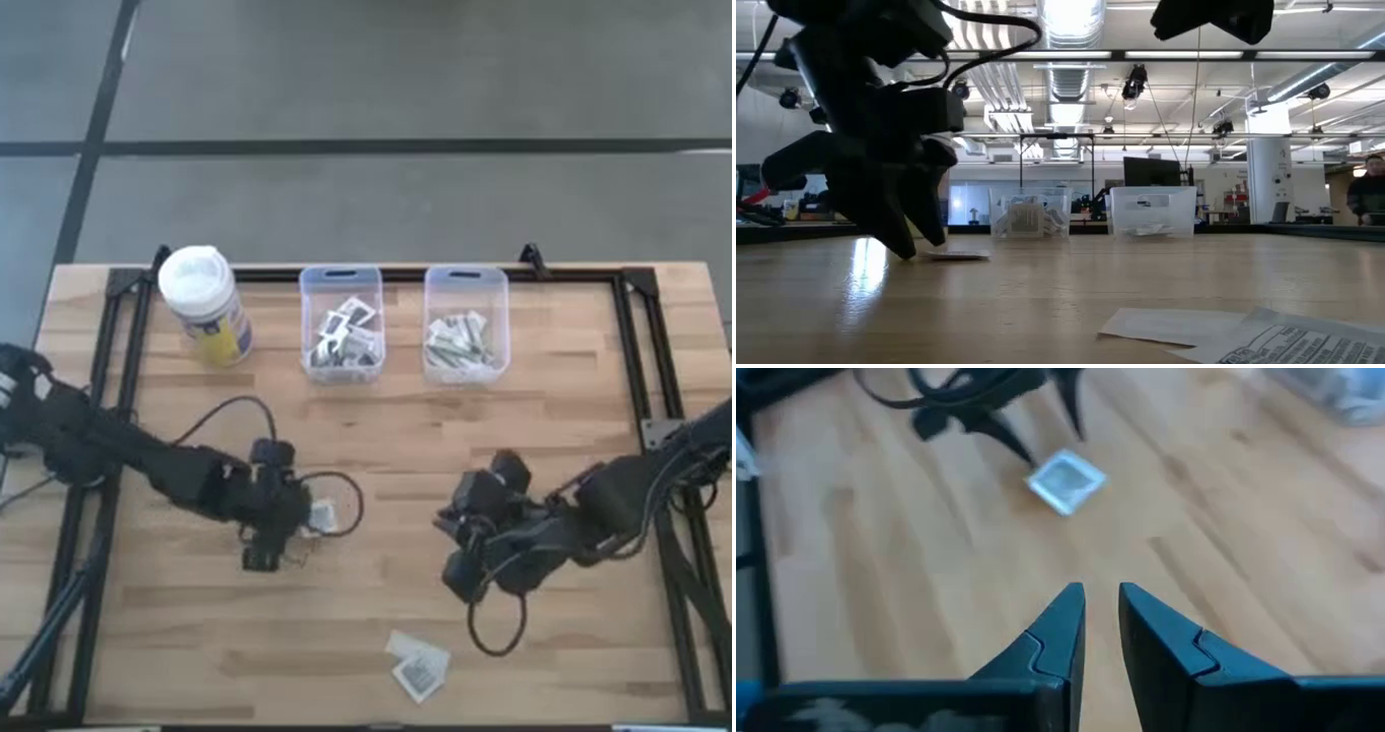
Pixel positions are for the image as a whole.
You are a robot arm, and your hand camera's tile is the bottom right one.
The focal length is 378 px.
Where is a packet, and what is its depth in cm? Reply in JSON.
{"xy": [1065, 480], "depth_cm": 34.8}
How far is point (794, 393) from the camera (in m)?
0.476
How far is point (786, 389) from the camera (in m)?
0.470
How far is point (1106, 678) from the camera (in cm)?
26.9
